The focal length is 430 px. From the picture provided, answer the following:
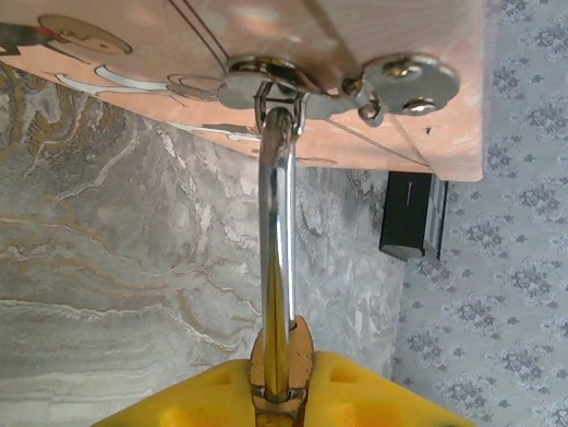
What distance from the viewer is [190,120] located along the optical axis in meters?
0.119

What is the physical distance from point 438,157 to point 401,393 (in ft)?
0.253

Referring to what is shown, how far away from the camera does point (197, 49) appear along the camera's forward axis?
65mm

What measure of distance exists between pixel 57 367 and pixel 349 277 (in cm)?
25.4

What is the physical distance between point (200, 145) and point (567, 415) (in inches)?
25.59

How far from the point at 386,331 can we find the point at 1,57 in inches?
19.36

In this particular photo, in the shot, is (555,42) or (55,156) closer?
(55,156)

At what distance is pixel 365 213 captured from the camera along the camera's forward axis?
359mm

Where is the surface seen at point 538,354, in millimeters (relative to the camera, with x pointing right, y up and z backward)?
(347, -193, -586)

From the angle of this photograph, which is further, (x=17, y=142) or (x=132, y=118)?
(x=132, y=118)

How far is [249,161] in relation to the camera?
0.176 metres

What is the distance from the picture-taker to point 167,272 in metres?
0.134

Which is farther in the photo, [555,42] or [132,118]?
[555,42]

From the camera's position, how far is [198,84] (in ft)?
0.273

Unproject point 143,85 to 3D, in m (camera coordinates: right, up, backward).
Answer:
(-0.029, 0.027, -0.089)

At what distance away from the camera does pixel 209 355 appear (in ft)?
0.528

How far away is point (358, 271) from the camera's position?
1.160 ft

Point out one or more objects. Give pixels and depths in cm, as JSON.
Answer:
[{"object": "metal clasp", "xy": [277, 74], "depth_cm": 6.6}, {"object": "padlock", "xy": [277, 287], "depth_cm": 7.7}]
